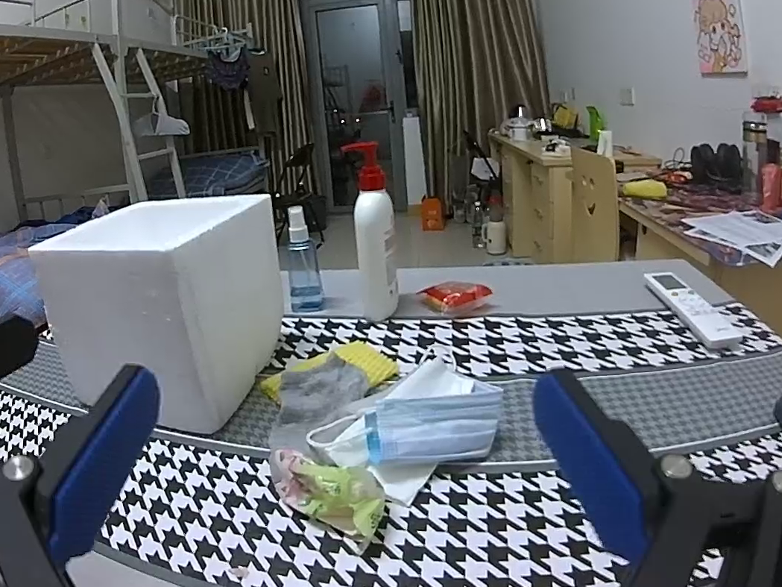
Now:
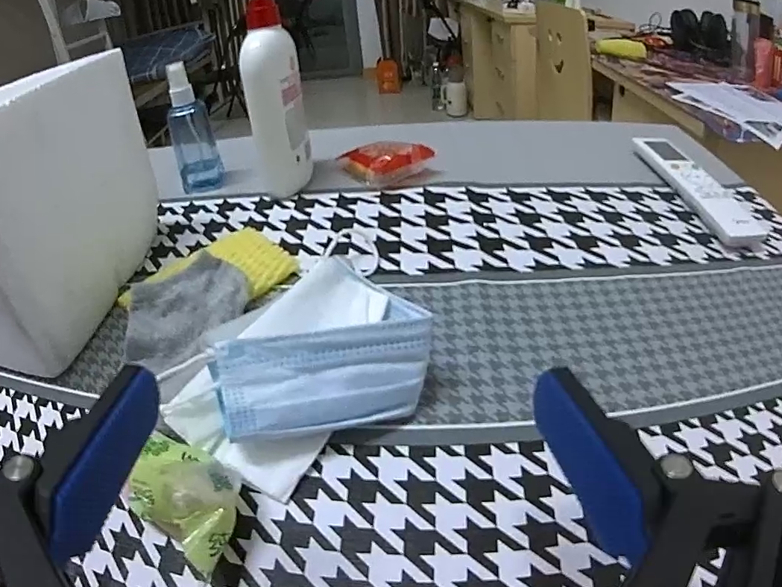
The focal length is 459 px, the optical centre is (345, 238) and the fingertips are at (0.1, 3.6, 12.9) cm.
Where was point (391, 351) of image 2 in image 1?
[478, 411]
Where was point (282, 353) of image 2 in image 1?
[415, 409]
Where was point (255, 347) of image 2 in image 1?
[400, 404]
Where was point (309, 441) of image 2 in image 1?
[425, 469]
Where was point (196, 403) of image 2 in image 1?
[352, 443]
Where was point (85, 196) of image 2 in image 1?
[245, 304]
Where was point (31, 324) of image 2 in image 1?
[208, 391]
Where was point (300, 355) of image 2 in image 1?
[425, 411]
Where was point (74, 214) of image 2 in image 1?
[239, 316]
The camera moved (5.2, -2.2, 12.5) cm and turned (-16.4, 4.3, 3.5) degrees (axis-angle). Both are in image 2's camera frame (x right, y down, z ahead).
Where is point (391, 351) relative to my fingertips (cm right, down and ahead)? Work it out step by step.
Same point in image 1: (478, 411)
Lens distortion: too large to triangulate
Depth ≈ 19.0 cm
Right of the camera = (x − centre x) × depth / focal length = (391 − 345) × 19.0 / 459 = 1.9 cm
Down from the camera = (y − centre y) × depth / focal length = (351 − 238) × 19.0 / 459 = 4.7 cm
Offset = (right, down, depth) − fingertips = (1.9, 4.7, 19.0) − (0.1, 3.6, 12.9) = (1.8, 1.1, 6.1) cm
If I closed now, would that point be between the fingertips? no
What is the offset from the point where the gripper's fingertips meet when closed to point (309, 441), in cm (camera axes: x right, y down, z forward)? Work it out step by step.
Same point in image 1: (425, 469)
Lens distortion: too large to triangulate
Depth ≈ 18.3 cm
Right of the camera ≈ -1.6 cm
Down from the camera ≈ 8.7 cm
Offset = (right, down, depth) − fingertips = (-1.6, 8.7, 18.3) − (0.1, 3.6, 12.9) = (-1.7, 5.1, 5.4) cm
If I closed now, would that point be between the fingertips? no
